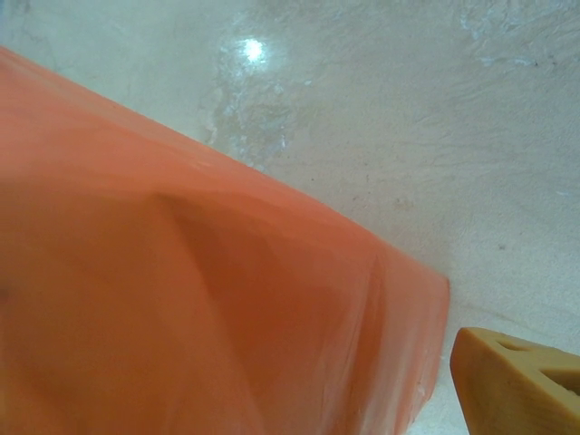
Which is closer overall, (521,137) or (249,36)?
(521,137)

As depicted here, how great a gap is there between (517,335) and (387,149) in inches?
4.88

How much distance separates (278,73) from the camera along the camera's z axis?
0.28 meters

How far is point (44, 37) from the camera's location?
19.15 inches

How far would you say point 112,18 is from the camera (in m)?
0.41

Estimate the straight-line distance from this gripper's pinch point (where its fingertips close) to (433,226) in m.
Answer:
0.14

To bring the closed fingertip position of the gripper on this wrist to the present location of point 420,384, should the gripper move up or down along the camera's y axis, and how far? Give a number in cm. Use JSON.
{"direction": "down", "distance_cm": 5.9}

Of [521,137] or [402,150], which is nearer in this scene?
[521,137]

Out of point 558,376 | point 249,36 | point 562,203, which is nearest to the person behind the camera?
point 558,376

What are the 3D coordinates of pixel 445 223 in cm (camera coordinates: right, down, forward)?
(8.9, 0.5, 20.2)

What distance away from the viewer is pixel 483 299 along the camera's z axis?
0.616ft

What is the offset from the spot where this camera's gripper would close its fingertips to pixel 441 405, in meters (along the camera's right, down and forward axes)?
(0.082, 0.069, 0.097)

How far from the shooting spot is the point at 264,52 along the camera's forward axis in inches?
11.22

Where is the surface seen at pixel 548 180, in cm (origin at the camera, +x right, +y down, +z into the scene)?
(13.3, -1.8, 18.0)

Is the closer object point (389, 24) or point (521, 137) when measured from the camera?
point (521, 137)

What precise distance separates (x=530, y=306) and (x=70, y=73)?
0.52 meters

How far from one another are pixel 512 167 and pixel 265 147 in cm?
16.2

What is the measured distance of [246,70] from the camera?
0.29 meters

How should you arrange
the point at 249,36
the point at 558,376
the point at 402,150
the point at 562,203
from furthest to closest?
the point at 249,36 > the point at 402,150 > the point at 562,203 > the point at 558,376

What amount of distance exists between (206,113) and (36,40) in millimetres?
373

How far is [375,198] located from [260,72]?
14.3 centimetres

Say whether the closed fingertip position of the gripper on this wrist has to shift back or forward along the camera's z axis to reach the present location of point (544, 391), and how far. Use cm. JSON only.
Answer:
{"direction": "back", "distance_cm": 3.1}

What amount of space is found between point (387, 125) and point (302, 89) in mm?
73

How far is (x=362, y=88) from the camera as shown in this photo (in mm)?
238

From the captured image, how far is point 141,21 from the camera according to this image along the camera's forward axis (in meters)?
0.38

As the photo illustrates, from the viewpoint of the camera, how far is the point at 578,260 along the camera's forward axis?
0.558ft

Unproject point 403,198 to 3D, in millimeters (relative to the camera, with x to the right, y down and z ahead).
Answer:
(70, -10, 215)
